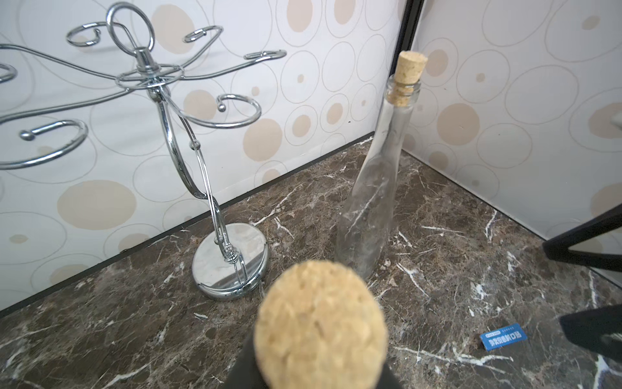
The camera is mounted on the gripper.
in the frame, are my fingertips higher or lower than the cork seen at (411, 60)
lower
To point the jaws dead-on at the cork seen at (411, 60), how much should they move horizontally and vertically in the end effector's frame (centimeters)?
8.0cm right; 9.8cm up
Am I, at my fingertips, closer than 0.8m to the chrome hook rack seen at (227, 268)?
yes
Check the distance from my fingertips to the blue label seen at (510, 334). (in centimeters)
43.2cm
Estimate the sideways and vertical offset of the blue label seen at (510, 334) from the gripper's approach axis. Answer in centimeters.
31.8cm right; 25.1cm down
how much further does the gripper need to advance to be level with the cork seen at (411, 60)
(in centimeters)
13.2cm
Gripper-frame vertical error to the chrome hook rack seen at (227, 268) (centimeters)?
20.3cm down
